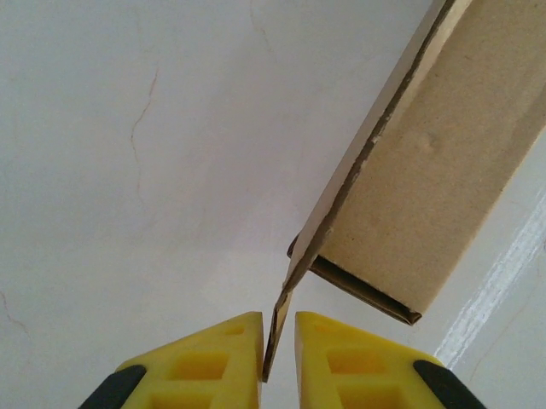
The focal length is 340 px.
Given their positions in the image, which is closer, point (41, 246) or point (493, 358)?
point (493, 358)

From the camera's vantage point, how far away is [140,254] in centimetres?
31.2

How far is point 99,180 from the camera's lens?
12.88 inches

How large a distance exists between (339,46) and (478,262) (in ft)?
0.68

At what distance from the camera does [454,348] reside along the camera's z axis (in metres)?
0.25

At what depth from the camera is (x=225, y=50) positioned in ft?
1.01

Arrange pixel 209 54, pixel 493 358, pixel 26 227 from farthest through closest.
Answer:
pixel 26 227
pixel 209 54
pixel 493 358

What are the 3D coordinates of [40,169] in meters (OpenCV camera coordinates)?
(-0.241, -0.036, 0.343)

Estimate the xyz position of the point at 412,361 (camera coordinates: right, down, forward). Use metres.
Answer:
(0.027, 0.030, 0.064)

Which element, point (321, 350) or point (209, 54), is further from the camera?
point (209, 54)

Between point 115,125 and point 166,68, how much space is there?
0.247 feet

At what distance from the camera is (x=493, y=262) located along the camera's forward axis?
0.25 metres

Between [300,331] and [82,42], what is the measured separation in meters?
0.39

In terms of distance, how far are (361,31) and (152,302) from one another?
30.2 centimetres

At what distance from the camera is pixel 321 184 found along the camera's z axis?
281 millimetres

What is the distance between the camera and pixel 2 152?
1.166 feet

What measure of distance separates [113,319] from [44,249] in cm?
10.5

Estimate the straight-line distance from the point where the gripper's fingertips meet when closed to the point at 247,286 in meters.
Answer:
0.20

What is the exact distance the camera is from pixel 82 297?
12.68 inches

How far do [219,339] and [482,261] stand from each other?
0.24 meters

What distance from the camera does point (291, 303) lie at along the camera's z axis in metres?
0.28

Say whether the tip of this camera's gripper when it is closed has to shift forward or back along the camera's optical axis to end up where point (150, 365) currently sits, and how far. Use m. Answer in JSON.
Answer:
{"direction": "back", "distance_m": 0.029}

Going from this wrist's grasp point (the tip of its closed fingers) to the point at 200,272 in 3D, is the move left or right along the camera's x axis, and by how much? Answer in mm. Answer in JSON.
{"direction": "left", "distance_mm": 67}

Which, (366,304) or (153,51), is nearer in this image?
(366,304)

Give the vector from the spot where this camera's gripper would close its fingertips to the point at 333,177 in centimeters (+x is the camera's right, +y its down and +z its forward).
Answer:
(4.9, -5.7, 18.7)

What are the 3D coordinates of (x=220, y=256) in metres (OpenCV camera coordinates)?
(-0.046, 0.046, 0.295)

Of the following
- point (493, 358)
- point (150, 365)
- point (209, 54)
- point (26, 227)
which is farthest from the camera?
point (26, 227)
